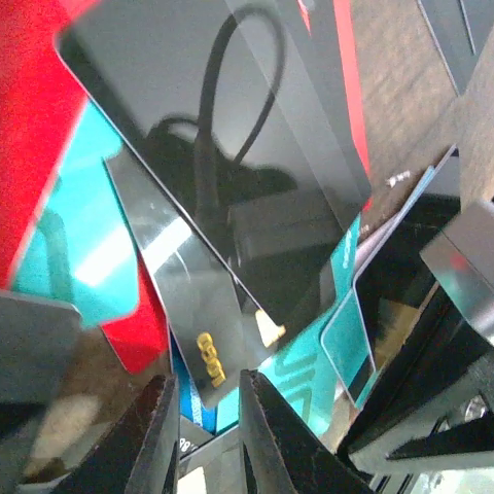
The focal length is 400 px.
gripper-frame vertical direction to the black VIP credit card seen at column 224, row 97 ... up
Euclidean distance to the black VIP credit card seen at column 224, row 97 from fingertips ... 0.07 meters
